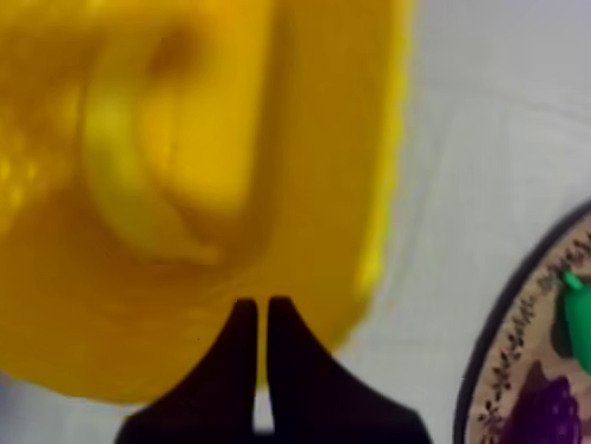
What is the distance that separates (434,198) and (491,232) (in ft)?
0.168

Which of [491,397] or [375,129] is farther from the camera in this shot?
[491,397]

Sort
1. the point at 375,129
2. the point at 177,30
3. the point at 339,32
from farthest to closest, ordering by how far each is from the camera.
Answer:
1. the point at 177,30
2. the point at 339,32
3. the point at 375,129

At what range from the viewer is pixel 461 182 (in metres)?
0.294

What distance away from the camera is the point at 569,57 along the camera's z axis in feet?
0.994

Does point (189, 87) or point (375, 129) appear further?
point (189, 87)

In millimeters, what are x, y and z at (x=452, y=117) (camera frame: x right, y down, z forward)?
(107, -70, 290)

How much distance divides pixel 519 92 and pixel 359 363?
0.224 m

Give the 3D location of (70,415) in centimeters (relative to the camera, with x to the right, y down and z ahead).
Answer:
(-15.1, 13.2, 26.3)

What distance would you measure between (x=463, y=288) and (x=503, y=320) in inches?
1.73

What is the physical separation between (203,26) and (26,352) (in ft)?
0.677

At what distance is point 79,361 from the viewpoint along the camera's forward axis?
16.8cm

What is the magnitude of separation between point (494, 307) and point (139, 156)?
260 mm

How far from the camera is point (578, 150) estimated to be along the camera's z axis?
308mm

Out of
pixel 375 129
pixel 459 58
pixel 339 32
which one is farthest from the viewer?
pixel 459 58

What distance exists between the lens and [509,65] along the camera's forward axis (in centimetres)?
29.4

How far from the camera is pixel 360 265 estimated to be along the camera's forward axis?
0.538 ft

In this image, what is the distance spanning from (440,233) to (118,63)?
228 millimetres

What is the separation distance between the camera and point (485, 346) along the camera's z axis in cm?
30.5

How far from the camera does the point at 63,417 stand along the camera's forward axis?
0.262m

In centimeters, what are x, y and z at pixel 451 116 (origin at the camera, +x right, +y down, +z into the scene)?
(10.6, -7.1, 29.0)

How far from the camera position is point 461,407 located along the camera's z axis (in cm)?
30.7
